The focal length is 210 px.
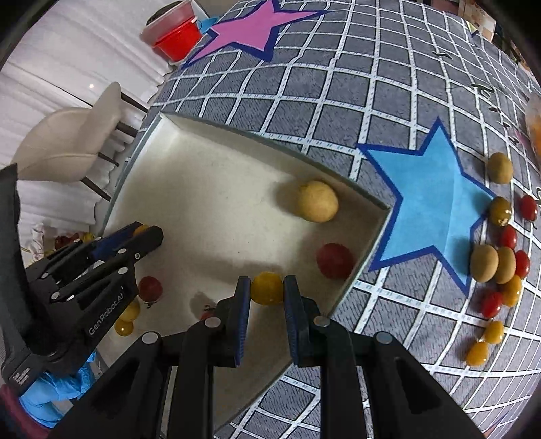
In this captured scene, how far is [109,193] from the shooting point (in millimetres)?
1125

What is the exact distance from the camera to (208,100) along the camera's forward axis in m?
0.180

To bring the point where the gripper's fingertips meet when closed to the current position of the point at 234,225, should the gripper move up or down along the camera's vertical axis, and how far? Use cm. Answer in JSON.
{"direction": "up", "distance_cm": 4.0}

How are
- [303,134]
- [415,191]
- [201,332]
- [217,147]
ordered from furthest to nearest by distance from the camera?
[217,147]
[303,134]
[415,191]
[201,332]

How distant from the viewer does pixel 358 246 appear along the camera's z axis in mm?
121

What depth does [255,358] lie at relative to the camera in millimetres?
132

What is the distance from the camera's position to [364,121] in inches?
5.11

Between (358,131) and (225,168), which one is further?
(225,168)

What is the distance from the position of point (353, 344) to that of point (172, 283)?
0.149m

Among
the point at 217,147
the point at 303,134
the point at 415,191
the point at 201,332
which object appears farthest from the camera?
the point at 217,147

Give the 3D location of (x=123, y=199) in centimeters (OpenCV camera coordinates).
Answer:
(-14.6, -3.2, 17.5)

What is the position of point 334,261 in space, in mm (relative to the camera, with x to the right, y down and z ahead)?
(38, 17, 111)

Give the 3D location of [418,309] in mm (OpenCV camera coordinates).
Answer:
(101, 52, 103)

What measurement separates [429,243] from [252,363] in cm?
15.2

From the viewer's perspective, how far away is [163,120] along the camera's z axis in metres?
0.166

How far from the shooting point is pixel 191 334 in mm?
68

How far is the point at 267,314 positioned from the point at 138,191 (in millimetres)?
177

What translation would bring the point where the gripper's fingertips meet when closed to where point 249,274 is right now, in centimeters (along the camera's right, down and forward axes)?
(-1.2, -0.6, 1.3)

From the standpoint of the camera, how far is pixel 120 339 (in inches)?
7.21

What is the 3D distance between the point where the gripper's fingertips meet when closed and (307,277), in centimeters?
2.7

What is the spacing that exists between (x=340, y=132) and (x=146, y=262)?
0.674 feet

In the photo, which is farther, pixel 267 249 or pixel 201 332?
pixel 267 249

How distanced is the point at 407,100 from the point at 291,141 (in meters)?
0.113

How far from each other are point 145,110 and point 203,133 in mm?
1220

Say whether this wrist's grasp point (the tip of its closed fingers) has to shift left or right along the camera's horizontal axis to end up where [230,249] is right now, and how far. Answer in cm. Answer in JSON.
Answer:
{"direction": "left", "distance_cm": 2.7}

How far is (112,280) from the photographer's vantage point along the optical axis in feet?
0.311
